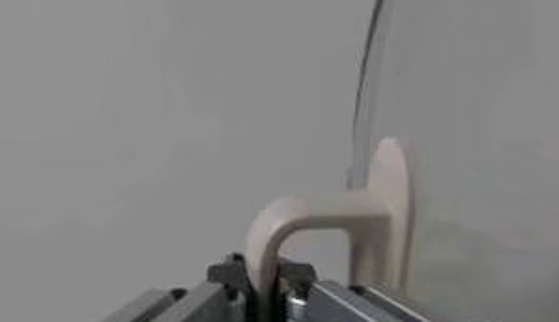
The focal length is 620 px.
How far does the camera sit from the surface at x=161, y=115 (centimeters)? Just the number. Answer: 66.2
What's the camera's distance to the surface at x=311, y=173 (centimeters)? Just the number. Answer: 67.2
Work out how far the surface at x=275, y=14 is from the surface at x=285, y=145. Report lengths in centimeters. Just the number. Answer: 13.9
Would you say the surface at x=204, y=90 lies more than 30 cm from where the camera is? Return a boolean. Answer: True
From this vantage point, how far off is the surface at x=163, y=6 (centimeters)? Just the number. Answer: 62.6
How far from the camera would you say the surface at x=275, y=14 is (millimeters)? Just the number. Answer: 623
